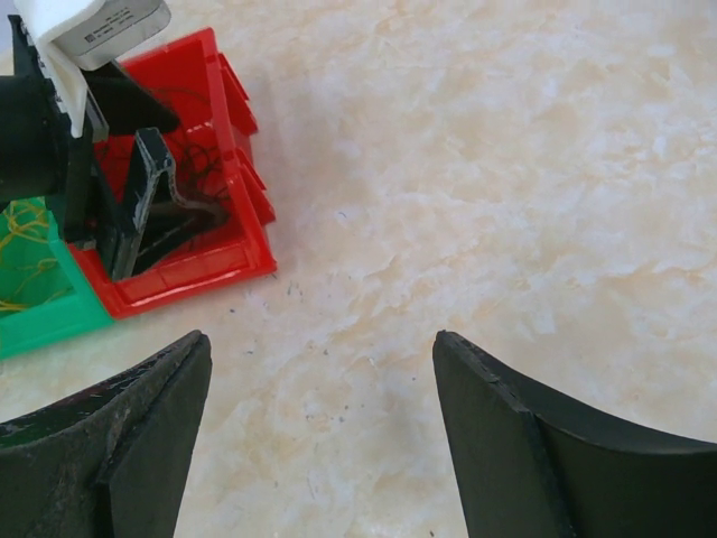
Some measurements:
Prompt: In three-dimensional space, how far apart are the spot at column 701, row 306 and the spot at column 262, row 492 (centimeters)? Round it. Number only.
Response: 27

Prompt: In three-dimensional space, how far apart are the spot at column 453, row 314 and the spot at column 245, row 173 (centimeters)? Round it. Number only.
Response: 16

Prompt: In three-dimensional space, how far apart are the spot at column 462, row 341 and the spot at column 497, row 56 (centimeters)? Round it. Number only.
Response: 31

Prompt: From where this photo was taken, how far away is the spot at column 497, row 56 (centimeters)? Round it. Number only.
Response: 38

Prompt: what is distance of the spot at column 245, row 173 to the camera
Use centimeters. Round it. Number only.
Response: 30

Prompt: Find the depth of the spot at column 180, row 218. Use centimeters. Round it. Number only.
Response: 28

